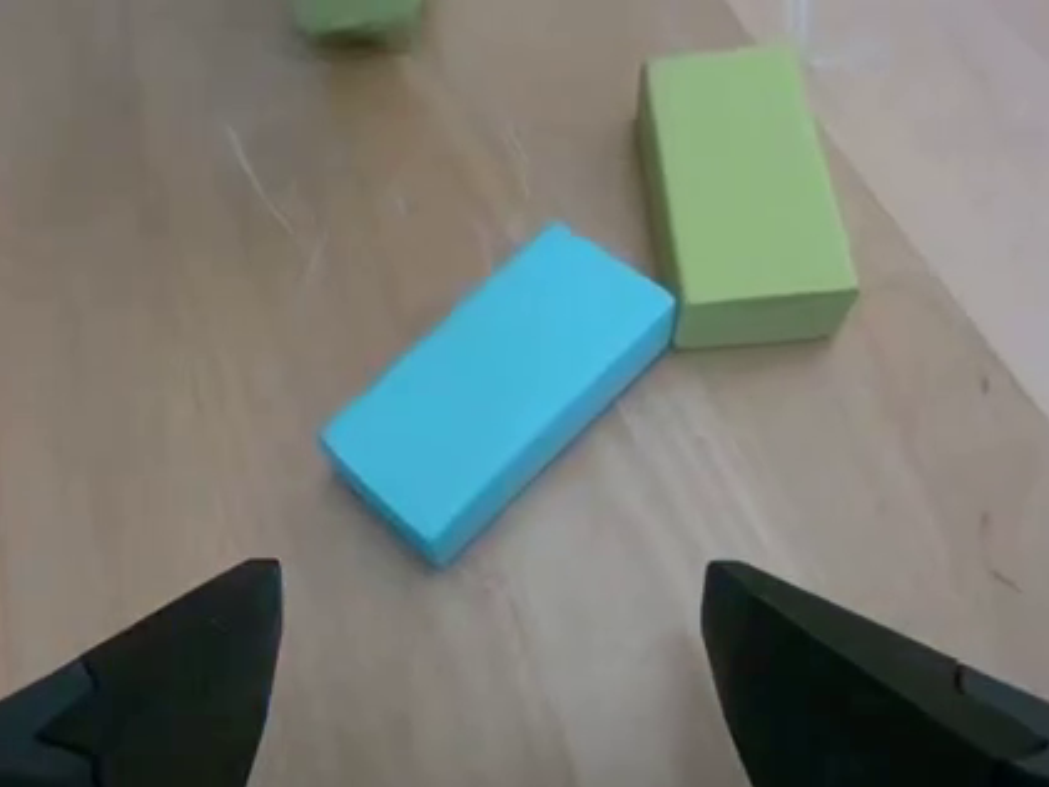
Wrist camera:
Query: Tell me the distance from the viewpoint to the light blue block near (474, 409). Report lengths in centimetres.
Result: Seen from the camera, the light blue block near (474, 409) lies at a depth of 13.7 centimetres.
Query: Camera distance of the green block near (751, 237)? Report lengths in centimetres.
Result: From the viewpoint of this photo, the green block near (751, 237) is 14.2 centimetres away.
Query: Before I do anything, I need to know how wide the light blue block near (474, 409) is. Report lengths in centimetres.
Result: The light blue block near (474, 409) is approximately 3.1 centimetres in width.
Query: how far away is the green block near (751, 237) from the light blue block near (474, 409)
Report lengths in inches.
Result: The green block near (751, 237) lies at a distance from the light blue block near (474, 409) of about 2.3 inches.
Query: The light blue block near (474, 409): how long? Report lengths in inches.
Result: Judging from the image, the light blue block near (474, 409) is about 2.4 inches long.
